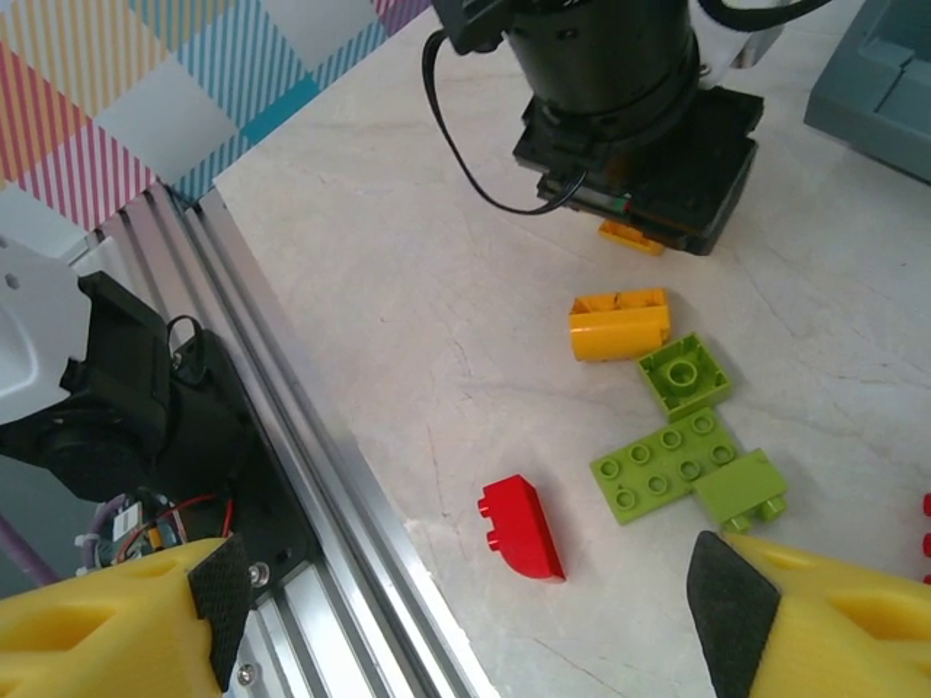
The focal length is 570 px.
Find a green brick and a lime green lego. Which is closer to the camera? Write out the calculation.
Green brick: at (650, 473), depth ≈ 26.6 cm
Lime green lego: at (742, 490), depth ≈ 23.1 cm
Compare the depths: 23.1 < 26.6
Closer: lime green lego
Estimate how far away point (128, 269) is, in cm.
49.4
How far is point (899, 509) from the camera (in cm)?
23.5
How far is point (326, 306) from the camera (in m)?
0.396
